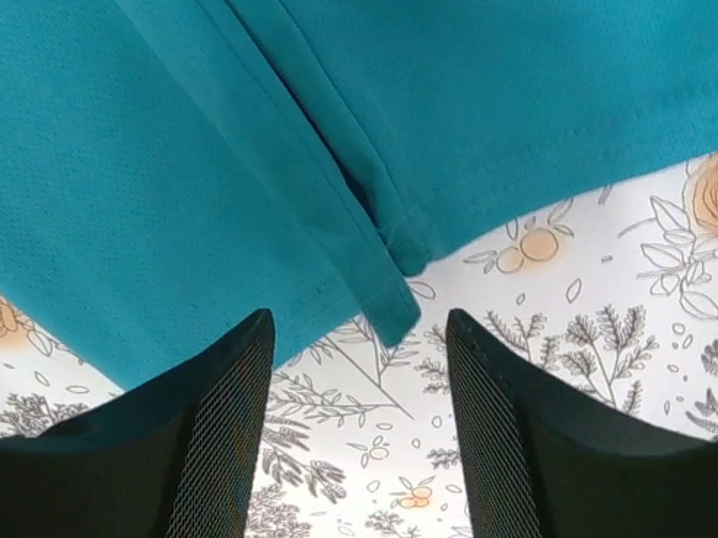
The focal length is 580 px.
### What's the distance from my viewpoint to the surface at (556, 193), in mm? No need to be exact.
159 mm

### How far would I have to move to get from the surface at (291, 181) to the surface at (278, 302) in a straight line, in mm? No need to be exact.
48 mm

### What's the distance to the surface at (578, 312) from the camera position, in mm? No need to be exact.
194 mm

### In this picture, how far from the camera is the surface at (291, 181), in mm? No need to be exact.
145 mm

### Measure the surface at (578, 312) to the surface at (34, 293), straight line. [mm] No need to be exact.
174 mm

